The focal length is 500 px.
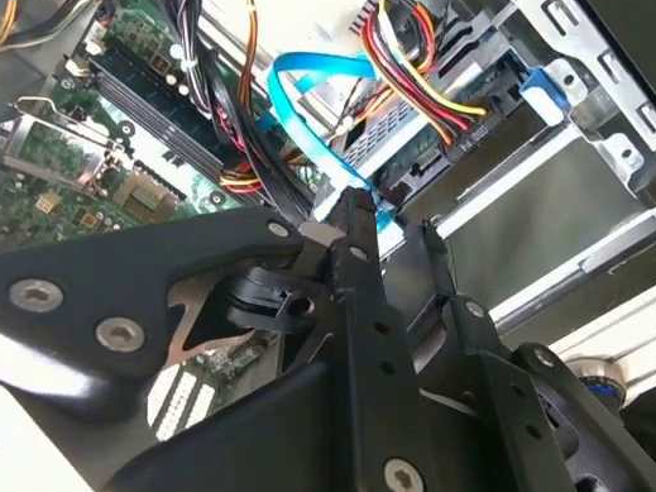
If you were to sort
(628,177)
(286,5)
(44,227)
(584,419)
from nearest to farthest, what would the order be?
(584,419)
(628,177)
(286,5)
(44,227)

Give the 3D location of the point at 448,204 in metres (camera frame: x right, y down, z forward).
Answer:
(0.048, -0.016, 0.197)

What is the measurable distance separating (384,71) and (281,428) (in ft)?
0.46

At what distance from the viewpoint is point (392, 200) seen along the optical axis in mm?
200

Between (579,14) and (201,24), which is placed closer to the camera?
(579,14)

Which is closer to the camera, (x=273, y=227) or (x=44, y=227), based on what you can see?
(x=273, y=227)

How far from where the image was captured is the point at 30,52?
1.100 feet

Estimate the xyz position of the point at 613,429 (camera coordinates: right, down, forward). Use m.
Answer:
(0.058, 0.037, 0.097)

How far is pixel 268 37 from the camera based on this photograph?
316 millimetres

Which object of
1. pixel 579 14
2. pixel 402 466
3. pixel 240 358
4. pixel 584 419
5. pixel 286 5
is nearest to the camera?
pixel 402 466

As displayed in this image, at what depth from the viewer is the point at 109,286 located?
0.247ft

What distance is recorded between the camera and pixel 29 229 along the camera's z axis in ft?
1.32

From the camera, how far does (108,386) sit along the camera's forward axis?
63 millimetres

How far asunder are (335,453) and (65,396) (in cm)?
3.6

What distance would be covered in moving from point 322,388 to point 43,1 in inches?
13.10

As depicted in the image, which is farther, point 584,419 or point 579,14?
point 579,14

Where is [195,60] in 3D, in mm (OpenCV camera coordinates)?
(-64, -90, 250)

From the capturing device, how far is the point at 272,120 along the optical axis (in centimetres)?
28.4

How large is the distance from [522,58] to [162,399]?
1.276 ft

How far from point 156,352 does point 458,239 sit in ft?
0.89

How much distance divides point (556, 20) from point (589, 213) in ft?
0.37

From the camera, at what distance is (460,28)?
23.1cm

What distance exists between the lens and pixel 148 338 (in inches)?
2.75
